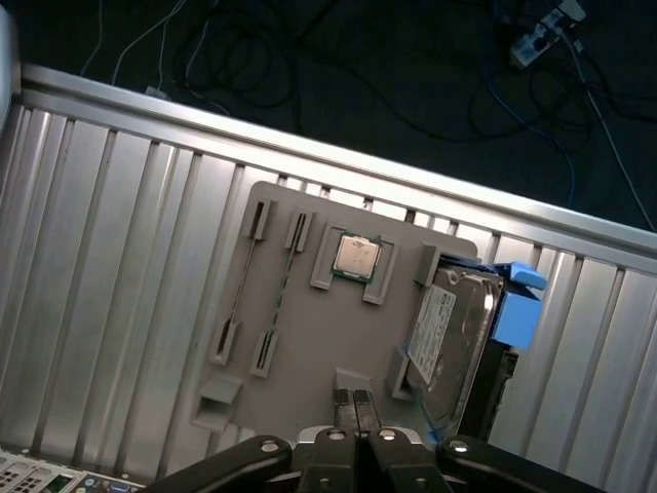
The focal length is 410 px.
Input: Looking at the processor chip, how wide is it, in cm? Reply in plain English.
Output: About 3.3 cm across.
